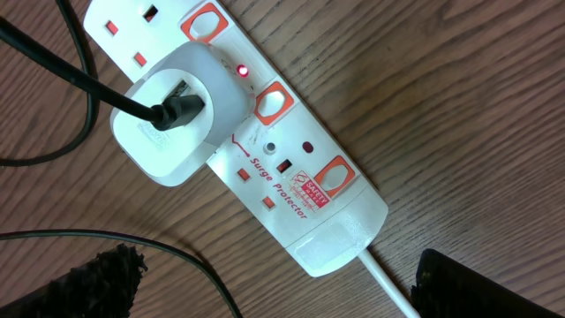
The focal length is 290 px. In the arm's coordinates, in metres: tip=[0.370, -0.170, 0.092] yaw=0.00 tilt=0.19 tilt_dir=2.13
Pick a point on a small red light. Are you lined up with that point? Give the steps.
Small red light: pixel (242, 69)
Spot straight below the gripper: (293, 185)
Error right in the picture ≈ -0.028 m
Error up in the picture ≈ 0.064 m
Picture right, in the arm's axes = (cos(yaw), sin(yaw)) = (cos(0.00), sin(0.00)) = (1.000, 0.000)
Picture up, in the arm's axes = (-sin(yaw), cos(yaw)) = (0.000, 1.000)
Move = error right × picture right + error up × picture up = -0.028 × (1.000, 0.000) + 0.064 × (0.000, 1.000) = (-0.028, 0.064) m
Target = tip + move = (0.370, -0.170) + (-0.028, 0.064) = (0.342, -0.106) m
Distance to move = √((-0.028)² + 0.064²) = 0.070 m
Lined up (within 0.02 m)? 0.070 ≥ 0.02, so no
